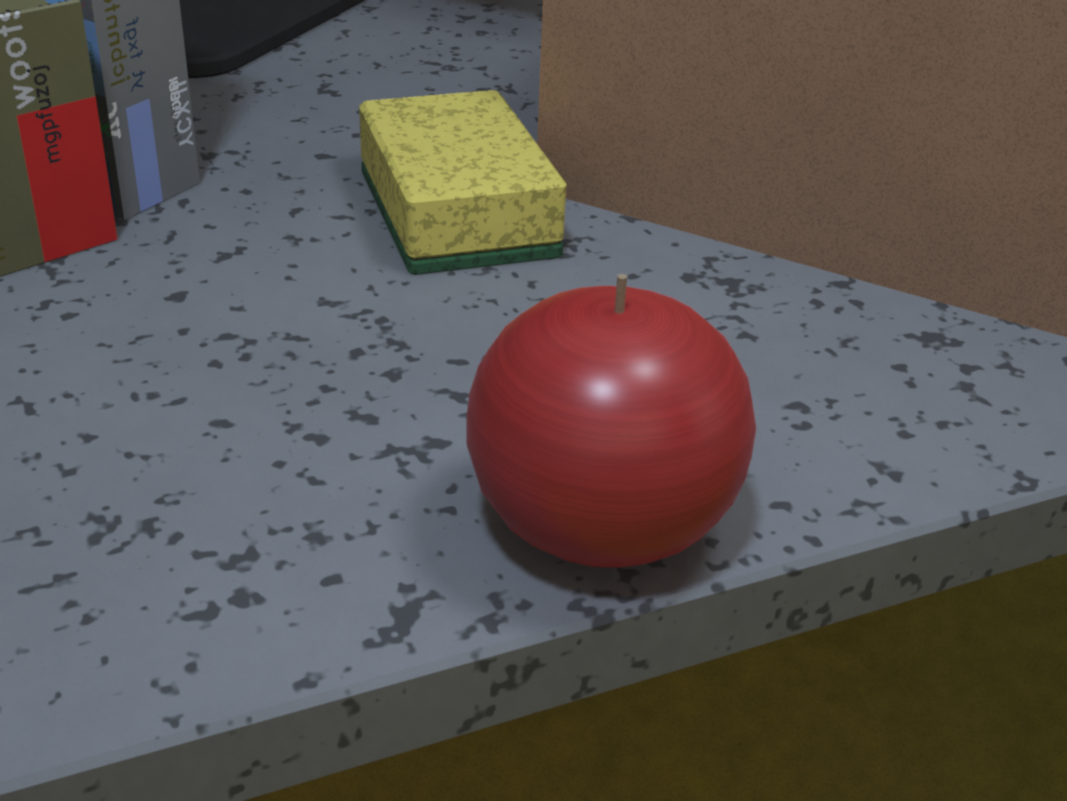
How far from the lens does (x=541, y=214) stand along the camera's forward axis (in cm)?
50.6

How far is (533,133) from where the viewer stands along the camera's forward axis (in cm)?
61.6

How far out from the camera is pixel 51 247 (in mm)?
501

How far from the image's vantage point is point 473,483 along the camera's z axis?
0.404 metres

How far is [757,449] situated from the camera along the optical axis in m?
0.423

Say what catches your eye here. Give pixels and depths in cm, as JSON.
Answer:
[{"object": "sponge", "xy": [461, 182], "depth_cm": 49.9}]

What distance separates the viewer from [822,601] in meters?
0.393

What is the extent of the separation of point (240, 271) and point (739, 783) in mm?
869

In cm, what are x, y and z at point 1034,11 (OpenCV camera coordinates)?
(16.1, -12.5, 43.7)

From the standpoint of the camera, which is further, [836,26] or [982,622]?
[982,622]

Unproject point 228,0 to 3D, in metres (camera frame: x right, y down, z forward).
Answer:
(-0.161, -0.211, 0.719)

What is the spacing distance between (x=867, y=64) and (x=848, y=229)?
0.063 m

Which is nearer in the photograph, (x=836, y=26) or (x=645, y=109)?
(x=836, y=26)

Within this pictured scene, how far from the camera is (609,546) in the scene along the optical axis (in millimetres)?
345

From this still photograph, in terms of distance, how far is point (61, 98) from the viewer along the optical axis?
47.8 centimetres

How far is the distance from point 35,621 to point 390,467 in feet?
0.360

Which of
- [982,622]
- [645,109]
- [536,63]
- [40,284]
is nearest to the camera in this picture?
[40,284]

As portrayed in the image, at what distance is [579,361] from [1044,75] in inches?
8.38
